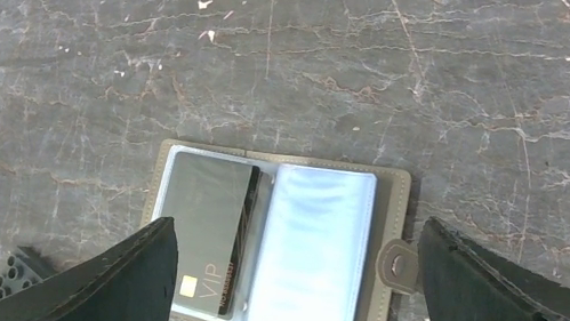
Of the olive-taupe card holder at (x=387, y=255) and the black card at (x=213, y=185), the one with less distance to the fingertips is the olive-taupe card holder.
